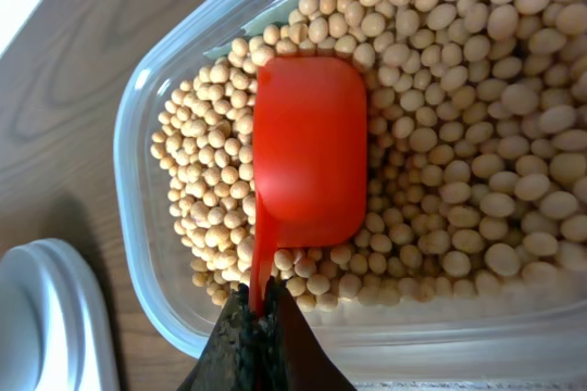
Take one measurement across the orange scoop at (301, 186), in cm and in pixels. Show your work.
Physical size ≈ 3.1 cm
Edges: (255, 185), (365, 188)
Size in the image = √((365 − 255)² + (188 − 185)²) = 110 px
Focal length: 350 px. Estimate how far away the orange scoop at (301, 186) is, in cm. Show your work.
Distance = focal length × physical size ÷ size in the image = 350 × 3.1 ÷ 110 = 9.9 cm
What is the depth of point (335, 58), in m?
0.11
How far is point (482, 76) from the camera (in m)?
0.09
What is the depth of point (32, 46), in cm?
36.3
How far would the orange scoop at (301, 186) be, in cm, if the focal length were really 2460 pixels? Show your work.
Distance = focal length × physical size ÷ size in the image = 2460 × 3.1 ÷ 110 = 69.3 cm
